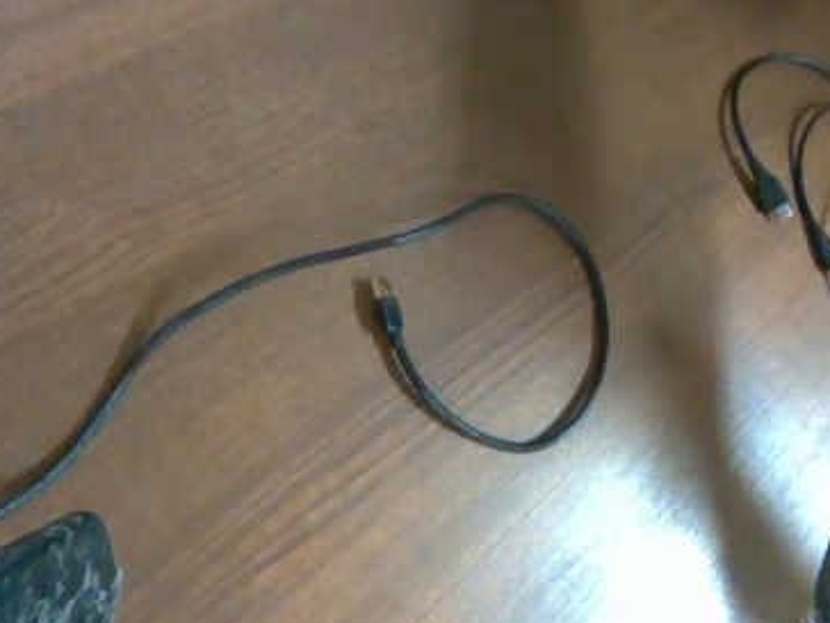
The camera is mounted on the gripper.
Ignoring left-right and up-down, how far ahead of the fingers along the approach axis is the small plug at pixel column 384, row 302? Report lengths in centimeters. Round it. 31
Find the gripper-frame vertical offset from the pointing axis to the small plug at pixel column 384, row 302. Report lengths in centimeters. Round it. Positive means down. 11
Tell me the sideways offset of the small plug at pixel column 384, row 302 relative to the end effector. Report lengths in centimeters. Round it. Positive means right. -5
